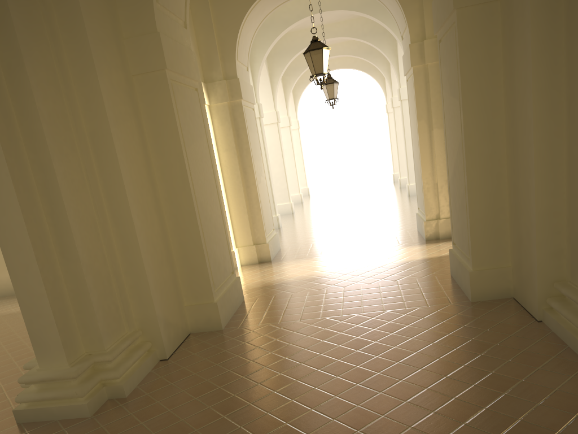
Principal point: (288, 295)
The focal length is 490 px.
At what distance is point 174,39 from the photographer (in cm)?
680

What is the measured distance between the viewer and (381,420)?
422 cm

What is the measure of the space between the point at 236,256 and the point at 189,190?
15.0ft

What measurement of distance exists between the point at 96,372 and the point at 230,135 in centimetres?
683

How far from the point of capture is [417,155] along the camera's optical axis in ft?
36.0

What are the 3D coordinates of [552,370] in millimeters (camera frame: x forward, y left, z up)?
(4548, -2423, -690)

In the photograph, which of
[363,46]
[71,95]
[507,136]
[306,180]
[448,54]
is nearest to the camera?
[71,95]

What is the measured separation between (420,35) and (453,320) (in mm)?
6638

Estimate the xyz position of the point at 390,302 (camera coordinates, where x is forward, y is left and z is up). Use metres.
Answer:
(7.20, -1.48, -0.10)

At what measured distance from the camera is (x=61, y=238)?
5.29 meters

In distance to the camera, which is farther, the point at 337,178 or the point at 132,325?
the point at 337,178

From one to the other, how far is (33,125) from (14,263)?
1403mm

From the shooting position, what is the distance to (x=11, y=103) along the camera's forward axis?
493 cm

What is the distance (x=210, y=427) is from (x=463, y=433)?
2.21m

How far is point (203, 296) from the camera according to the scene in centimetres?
718

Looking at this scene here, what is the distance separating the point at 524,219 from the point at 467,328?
55.7 inches

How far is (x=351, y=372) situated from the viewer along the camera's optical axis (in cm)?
519

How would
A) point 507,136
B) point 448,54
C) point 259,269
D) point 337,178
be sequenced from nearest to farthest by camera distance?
point 507,136, point 448,54, point 259,269, point 337,178

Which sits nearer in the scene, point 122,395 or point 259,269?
point 122,395

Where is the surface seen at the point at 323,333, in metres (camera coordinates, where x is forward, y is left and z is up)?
(6.44, -0.45, -0.48)

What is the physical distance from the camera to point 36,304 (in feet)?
17.0

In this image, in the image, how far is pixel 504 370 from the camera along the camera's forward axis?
185 inches
